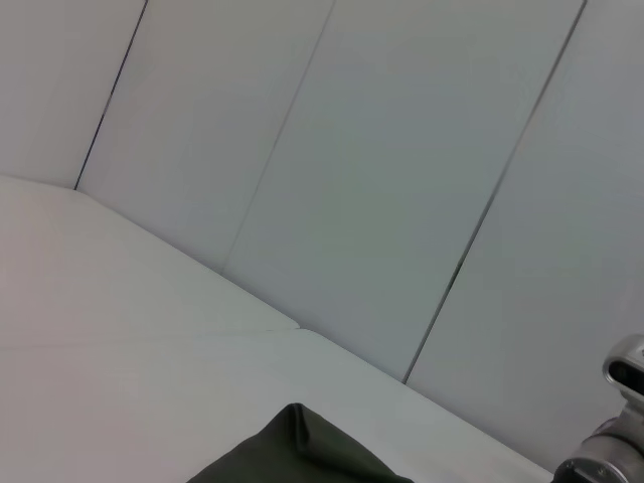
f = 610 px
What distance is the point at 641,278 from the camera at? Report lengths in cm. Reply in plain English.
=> Seen from the camera, the point at 641,278 lies at a depth of 78 cm.
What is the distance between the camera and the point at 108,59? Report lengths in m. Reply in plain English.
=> Relative to the camera, the point at 108,59 sits at a depth of 1.13 m.
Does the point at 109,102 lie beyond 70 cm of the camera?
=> Yes
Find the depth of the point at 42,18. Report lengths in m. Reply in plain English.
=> The distance from the camera to the point at 42,18 is 1.01 m.
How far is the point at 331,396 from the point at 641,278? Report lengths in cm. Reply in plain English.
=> distance from the point at 331,396 to the point at 641,278 is roughly 42 cm
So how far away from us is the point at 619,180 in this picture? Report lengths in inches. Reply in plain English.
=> The distance from the camera to the point at 619,180 is 31 in.
